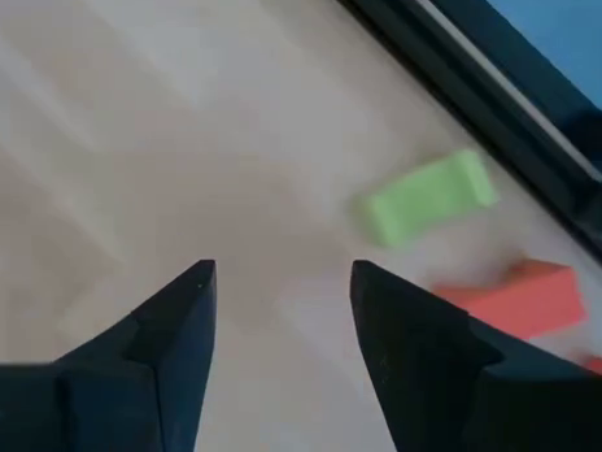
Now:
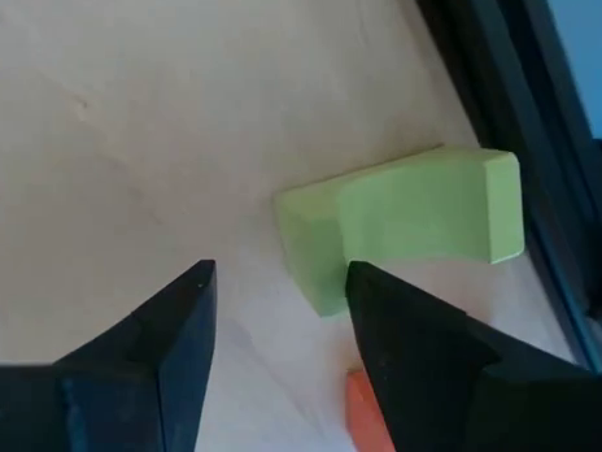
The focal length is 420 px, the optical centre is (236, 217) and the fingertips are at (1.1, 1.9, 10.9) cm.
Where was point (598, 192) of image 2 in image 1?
[548, 144]
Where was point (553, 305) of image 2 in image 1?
[561, 223]
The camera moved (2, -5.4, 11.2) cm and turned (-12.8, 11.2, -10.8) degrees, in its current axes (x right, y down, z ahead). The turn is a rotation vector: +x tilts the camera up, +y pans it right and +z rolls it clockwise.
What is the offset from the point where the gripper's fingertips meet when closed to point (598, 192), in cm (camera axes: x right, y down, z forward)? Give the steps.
Same point in image 1: (548, 144)
Lens distortion: small
Corrected for the turn = (548, 144) rotated by (12.8, -11.2, 10.8) degrees = (462, 107)
Parallax in x = 462 - 598 = -136 px
Pixels from centre = 462 - 236 = 226 px
Depth = (focal length * move right - pixels from centre * move ahead) / parallax = (420 * 2 - 226 * 11.2) / (-136) = (840 - 2531.2) / (-136) = -1691.2 / (-136) = 12.4 cm
Right of the camera ≈ 10.9 cm
Down from the camera ≈ -0.7 cm
From the fingertips = (right, down, depth) - fingertips = (10.9, -0.7, 12.4) - (1.1, 1.9, 10.9) = (9.8, -2.6, 1.5) cm
Between the fingers? no
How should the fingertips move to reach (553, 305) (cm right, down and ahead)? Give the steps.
Same point in image 1: (561, 223)
Lens distortion: small
Corrected for the turn = (561, 223) rotated by (12.8, -11.2, 10.8) degrees = (450, 181)
Parallax in y = 181 - 305 = -124 px
Pixels from centre = 181 - 217 = -36 px
Depth = (focal length * move down - pixels from centre * move ahead) / parallax = (420 * (-5.4) - (-36) * 11.2) / (-124) = (-2268 - (-403.2)) / (-124) = -1864.8 / (-124) = 15.0 cm
Right of the camera ≈ 11.5 cm
Down from the camera ≈ 3.2 cm
From the fingertips = (right, down, depth) - fingertips = (11.5, 3.2, 15.0) - (1.1, 1.9, 10.9) = (10.4, 1.3, 4.1) cm
Between the fingers? no
